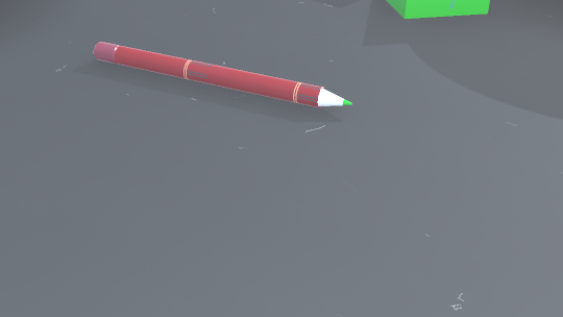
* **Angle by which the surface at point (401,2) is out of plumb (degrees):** 1°
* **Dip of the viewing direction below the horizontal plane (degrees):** 30°
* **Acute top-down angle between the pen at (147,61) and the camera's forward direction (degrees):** 67°
